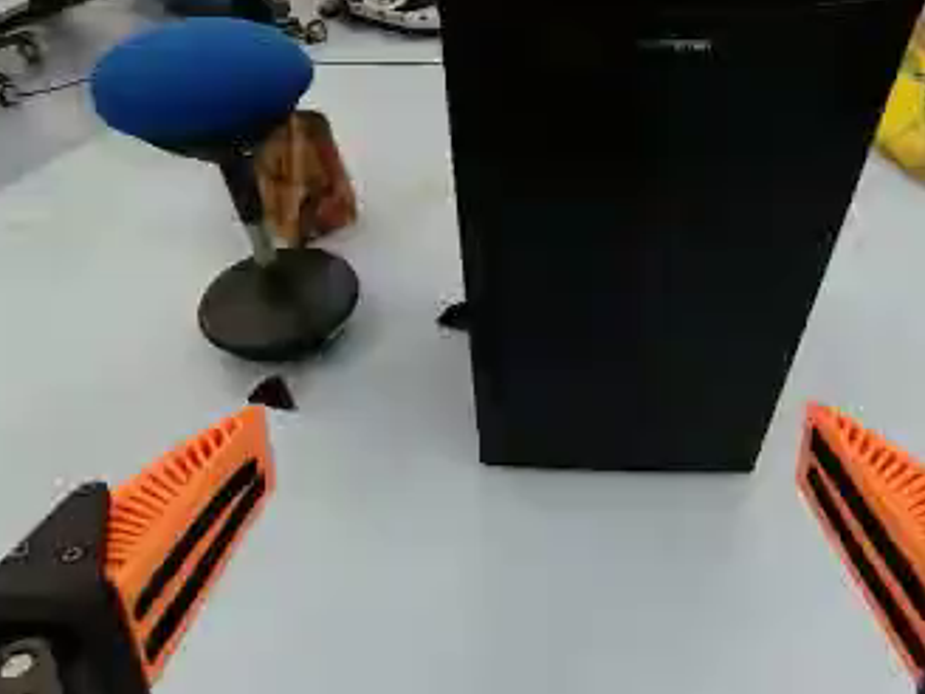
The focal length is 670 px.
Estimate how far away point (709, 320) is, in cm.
87.9
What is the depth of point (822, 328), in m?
1.336
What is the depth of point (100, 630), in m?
0.112
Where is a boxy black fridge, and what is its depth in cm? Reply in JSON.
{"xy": [672, 193], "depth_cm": 75.7}
